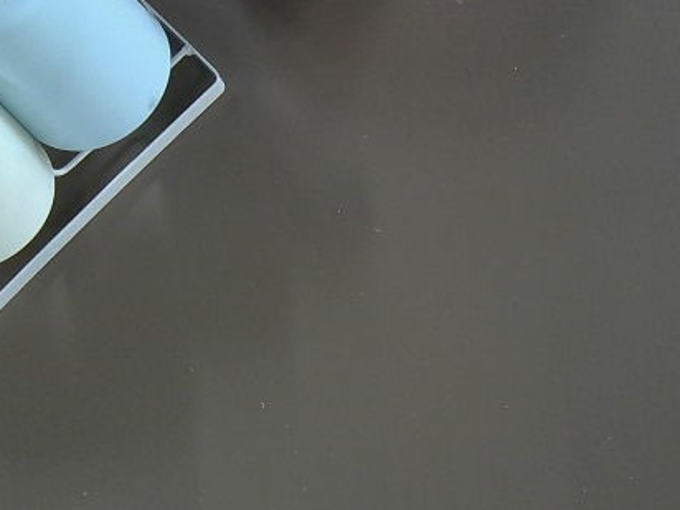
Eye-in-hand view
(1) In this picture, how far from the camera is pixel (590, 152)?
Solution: 41.0 centimetres
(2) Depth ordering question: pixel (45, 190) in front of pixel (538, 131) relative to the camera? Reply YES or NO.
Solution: YES
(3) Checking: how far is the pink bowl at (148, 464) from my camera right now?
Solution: pink bowl not visible
